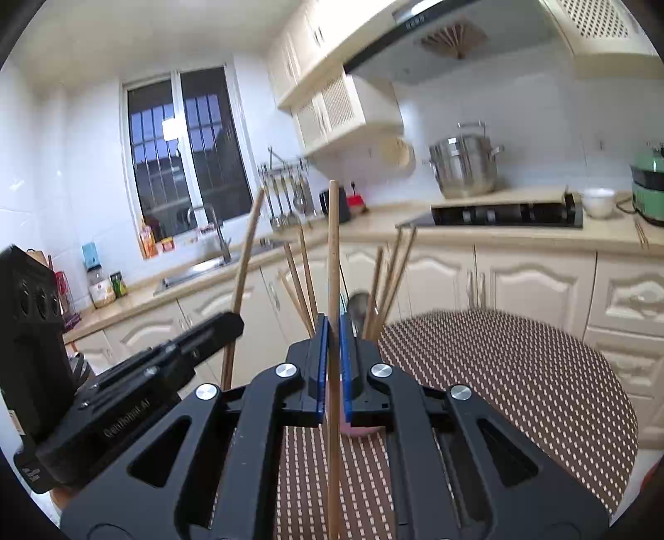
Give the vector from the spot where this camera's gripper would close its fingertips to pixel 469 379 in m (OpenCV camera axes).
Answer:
(0.190, 0.136, 0.165)

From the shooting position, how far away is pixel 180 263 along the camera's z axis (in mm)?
1425

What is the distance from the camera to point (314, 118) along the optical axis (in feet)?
5.030

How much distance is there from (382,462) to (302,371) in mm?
242

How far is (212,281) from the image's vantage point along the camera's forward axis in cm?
103.5

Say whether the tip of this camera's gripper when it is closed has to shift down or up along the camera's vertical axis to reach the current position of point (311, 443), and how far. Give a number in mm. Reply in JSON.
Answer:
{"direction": "down", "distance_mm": 199}

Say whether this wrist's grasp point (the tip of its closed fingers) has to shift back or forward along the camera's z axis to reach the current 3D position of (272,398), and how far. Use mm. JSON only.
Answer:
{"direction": "back", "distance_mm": 67}

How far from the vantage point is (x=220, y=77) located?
1476 mm

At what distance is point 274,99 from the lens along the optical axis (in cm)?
164.2

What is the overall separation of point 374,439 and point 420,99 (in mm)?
1513

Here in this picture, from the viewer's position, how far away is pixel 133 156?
4.120 feet

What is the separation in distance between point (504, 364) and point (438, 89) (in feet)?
4.398

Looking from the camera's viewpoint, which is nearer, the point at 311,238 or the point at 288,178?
the point at 311,238

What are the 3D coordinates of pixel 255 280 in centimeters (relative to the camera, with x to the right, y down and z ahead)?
(-36.1, 10.6, 114.3)

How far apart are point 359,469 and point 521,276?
65.5 centimetres

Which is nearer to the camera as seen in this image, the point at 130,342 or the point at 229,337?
the point at 229,337

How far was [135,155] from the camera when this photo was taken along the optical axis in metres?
1.264

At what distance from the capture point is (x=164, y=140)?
1.364 m

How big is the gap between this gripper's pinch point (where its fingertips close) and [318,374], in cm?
5.5

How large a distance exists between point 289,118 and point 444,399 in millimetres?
2030

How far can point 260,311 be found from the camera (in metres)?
1.167

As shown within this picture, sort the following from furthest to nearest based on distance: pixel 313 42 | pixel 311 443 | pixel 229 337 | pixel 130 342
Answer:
1. pixel 313 42
2. pixel 130 342
3. pixel 311 443
4. pixel 229 337

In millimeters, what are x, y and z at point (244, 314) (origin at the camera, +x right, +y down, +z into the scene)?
(-416, 265, 1122)

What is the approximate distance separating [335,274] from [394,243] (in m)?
0.892

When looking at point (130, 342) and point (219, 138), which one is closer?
point (130, 342)

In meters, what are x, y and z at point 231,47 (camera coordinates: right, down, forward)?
(-0.780, -1.593, 1.343)

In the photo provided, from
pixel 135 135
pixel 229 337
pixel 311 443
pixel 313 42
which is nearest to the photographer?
pixel 229 337
